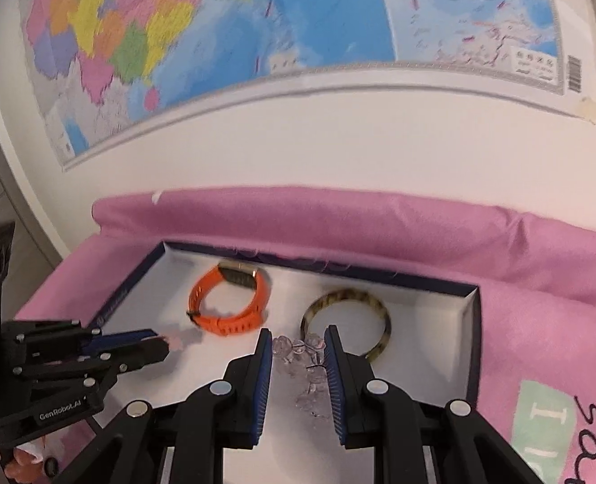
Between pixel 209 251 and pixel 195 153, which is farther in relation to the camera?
pixel 195 153

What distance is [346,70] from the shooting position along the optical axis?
0.182 m

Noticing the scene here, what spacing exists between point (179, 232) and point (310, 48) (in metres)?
0.289

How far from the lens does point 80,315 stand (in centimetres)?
25.3

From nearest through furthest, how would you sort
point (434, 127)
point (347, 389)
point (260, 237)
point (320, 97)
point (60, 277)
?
point (347, 389) < point (434, 127) < point (320, 97) < point (260, 237) < point (60, 277)

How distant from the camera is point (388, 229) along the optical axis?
22.8cm

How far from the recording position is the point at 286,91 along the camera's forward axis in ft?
0.702

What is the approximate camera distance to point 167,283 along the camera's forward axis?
0.258 meters

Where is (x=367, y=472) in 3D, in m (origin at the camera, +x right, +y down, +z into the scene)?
(0.038, 0.119, 0.104)

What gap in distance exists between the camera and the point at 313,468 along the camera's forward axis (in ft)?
0.365

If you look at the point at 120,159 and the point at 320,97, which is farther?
the point at 120,159

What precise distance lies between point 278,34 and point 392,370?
26.3 centimetres

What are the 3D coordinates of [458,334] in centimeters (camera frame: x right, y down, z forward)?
(10.7, 5.9, 15.3)

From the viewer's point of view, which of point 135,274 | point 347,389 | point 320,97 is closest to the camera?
point 347,389

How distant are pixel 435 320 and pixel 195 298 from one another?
0.616ft

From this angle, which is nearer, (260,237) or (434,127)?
(434,127)

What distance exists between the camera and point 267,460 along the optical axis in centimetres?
11.8

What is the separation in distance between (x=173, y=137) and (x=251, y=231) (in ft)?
0.523

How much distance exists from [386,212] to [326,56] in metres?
0.140

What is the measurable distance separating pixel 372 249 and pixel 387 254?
0.014 meters

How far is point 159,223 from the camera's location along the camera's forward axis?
0.375 m

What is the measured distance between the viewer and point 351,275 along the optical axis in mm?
189

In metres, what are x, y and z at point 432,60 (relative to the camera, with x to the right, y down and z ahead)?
(0.095, -0.132, 0.148)
